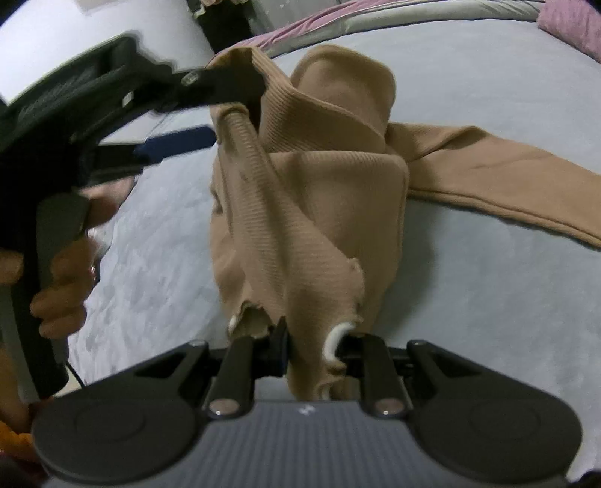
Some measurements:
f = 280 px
The point at (x=507, y=208) appears at a camera distance of 18.9 centimetres.
The photo places the point at (x=338, y=449) at a depth of 4.2 centimetres.
Looking through the camera, the point at (x=430, y=33) is about 52.8 centimetres away.
For the point at (x=204, y=193) versus the point at (x=530, y=252), closer to the camera is the point at (x=530, y=252).
Of the point at (x=230, y=43) and the point at (x=522, y=235), the more distant from the viewpoint is the point at (x=230, y=43).
